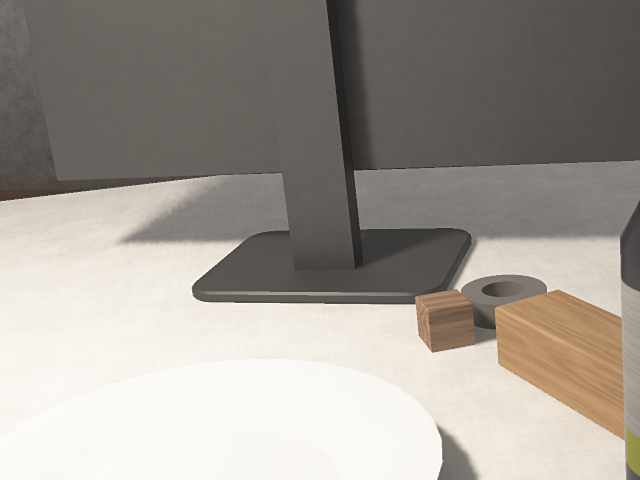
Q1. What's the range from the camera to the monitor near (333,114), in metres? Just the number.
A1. 0.804

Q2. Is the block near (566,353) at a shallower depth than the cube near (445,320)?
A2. Yes.

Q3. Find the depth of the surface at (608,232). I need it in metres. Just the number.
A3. 0.891

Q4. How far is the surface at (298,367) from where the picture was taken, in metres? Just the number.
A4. 0.633

